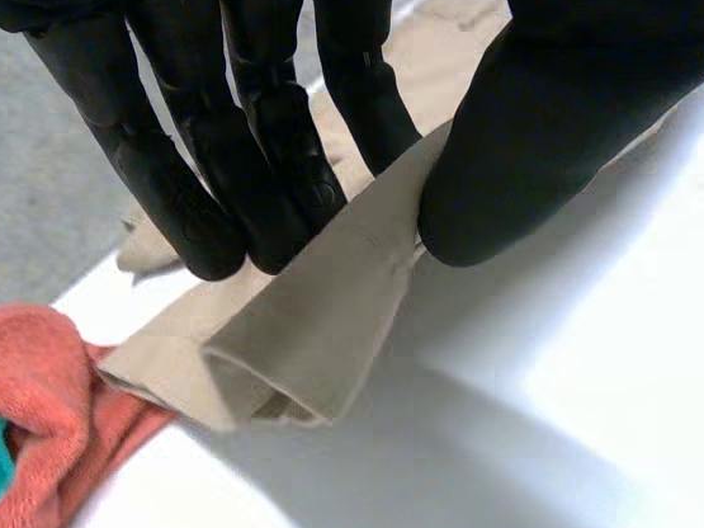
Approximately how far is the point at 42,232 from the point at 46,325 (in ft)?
1.03

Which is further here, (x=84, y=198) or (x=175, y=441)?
(x=84, y=198)

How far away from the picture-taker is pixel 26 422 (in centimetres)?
24.2

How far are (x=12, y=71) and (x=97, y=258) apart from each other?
8.70 inches

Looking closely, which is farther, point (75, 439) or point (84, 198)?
point (84, 198)

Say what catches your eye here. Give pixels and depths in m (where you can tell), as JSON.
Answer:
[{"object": "tan cloth", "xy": [321, 315]}, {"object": "orange cloth", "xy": [14, 401], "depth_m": 0.245}]

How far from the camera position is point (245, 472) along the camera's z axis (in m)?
0.23

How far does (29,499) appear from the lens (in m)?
0.22

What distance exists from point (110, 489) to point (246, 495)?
0.09 m

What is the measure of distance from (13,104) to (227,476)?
1.676 feet

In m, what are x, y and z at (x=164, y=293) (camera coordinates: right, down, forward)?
(-0.168, 0.027, 0.438)

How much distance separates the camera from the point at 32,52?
1.733 ft

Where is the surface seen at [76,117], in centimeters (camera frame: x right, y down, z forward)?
(-31.8, -16.9, 56.5)

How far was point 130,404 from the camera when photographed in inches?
11.08

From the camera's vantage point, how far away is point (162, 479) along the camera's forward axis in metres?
0.24

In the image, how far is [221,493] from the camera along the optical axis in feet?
0.73

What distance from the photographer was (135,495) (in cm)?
24.2
